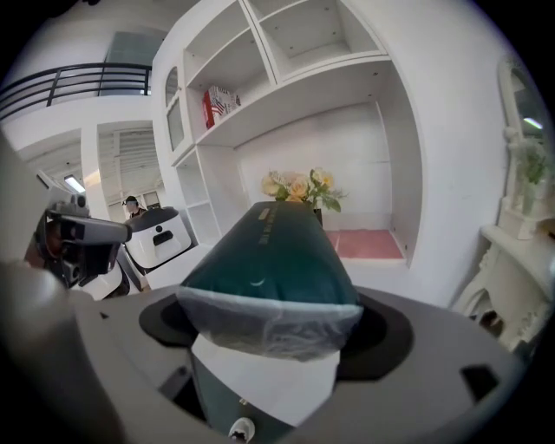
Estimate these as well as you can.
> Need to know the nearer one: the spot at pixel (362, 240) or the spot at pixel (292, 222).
The spot at pixel (292, 222).
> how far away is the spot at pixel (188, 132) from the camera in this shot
45.3 centimeters.
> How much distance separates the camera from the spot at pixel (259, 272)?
6.1 centimeters.
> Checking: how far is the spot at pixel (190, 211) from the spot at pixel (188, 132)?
43.3 centimeters.
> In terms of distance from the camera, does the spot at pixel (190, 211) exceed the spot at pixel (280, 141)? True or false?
True.
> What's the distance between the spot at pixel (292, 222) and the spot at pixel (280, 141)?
56.6 centimeters.
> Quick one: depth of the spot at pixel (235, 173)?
67.0 centimeters.
